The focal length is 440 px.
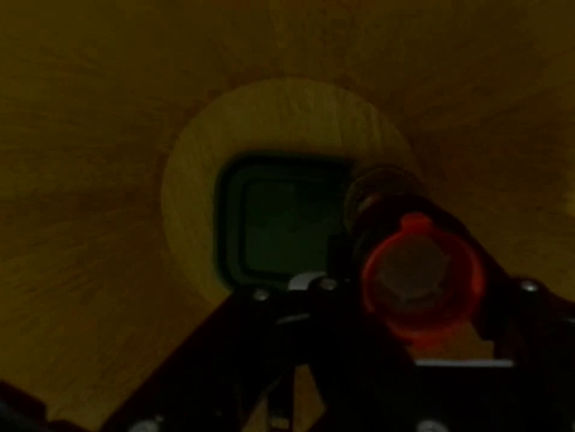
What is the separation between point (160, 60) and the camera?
20.2cm

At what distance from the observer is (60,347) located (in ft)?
0.702

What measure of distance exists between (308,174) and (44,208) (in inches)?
5.06

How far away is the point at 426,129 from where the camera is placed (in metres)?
0.220

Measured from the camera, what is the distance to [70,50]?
0.173 meters

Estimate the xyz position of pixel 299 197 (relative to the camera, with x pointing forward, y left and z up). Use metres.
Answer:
(0.250, -0.007, 0.010)

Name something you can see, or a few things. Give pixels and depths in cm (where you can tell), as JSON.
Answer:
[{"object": "dark green square lid", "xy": [287, 222], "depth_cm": 25.5}, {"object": "red lid", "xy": [414, 270]}]

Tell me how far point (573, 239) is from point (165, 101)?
7.69 inches

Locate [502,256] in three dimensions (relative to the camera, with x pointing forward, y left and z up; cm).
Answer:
(19.8, -10.0, -1.9)

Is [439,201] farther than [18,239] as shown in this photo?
Yes

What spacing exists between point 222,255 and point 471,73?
167 millimetres

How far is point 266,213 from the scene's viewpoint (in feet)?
0.837

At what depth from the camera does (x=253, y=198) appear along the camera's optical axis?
254 millimetres

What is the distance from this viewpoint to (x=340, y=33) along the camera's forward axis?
19.4cm

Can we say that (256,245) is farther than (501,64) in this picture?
Yes

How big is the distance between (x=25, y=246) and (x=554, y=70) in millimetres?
223

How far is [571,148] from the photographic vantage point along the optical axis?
0.495 feet

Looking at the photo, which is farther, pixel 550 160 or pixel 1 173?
pixel 1 173
